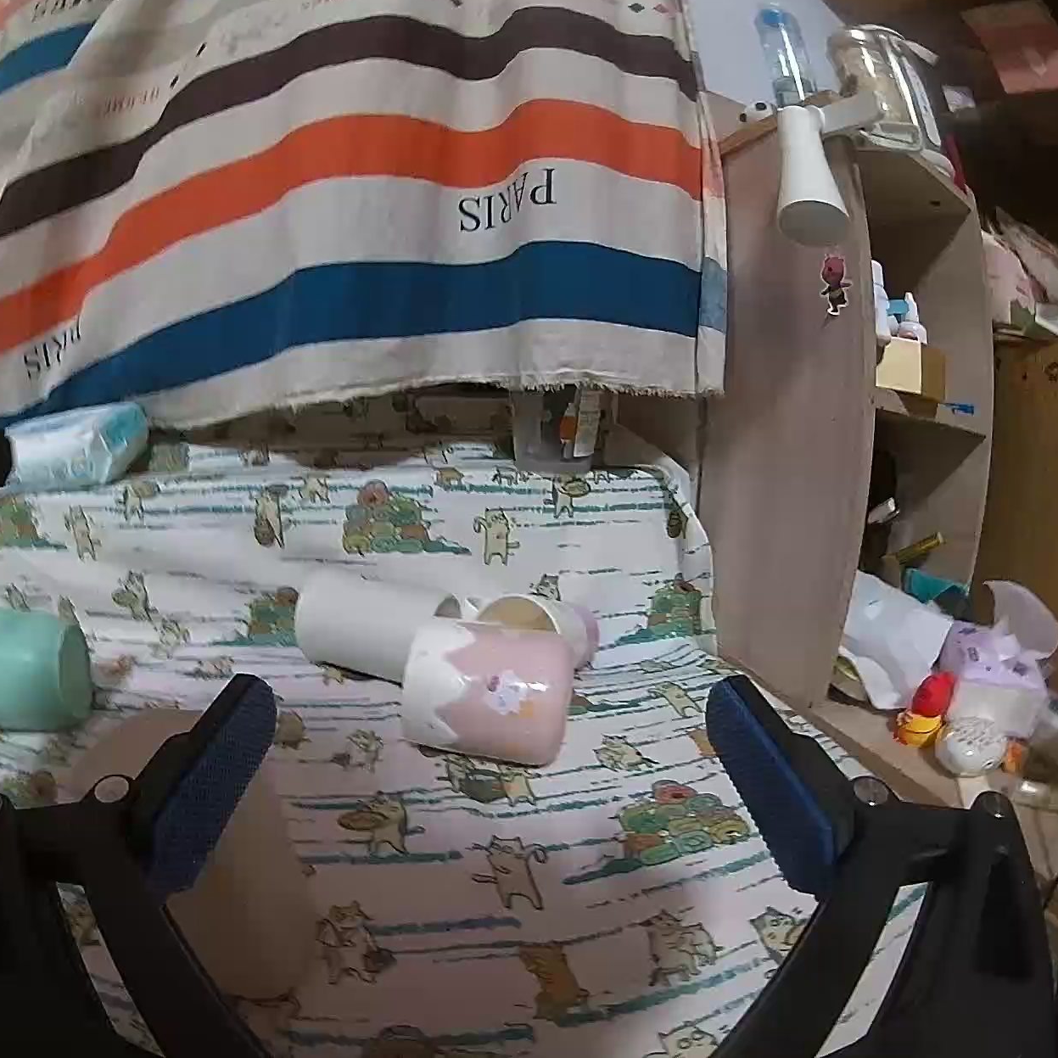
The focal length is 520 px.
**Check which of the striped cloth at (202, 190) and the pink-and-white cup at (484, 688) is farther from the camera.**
the striped cloth

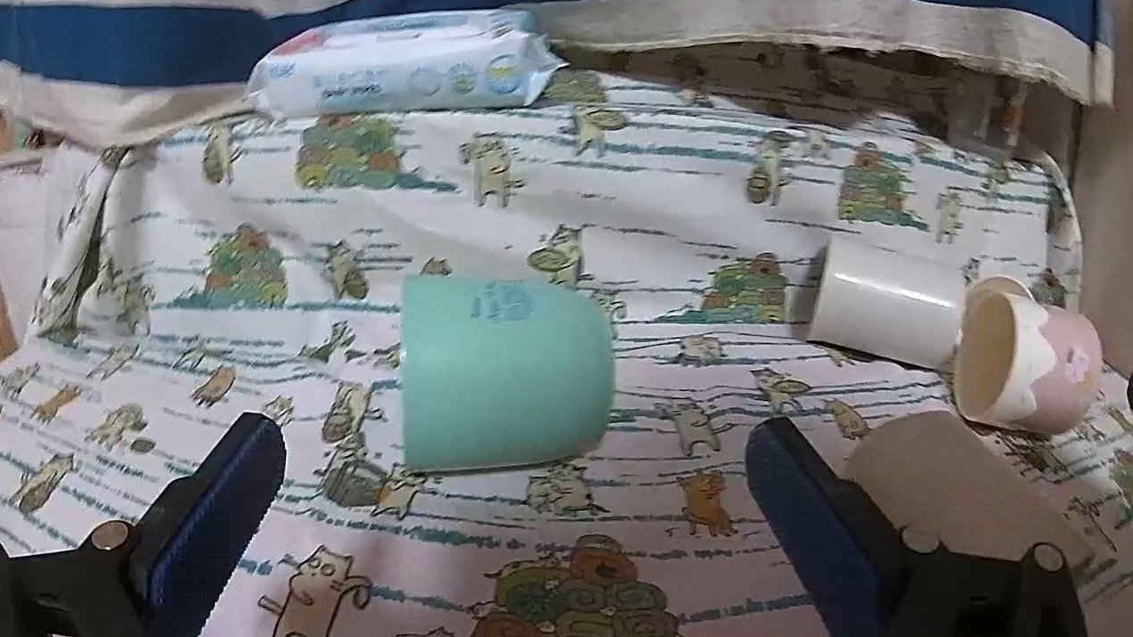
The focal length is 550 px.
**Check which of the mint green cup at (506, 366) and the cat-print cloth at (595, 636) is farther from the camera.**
the mint green cup

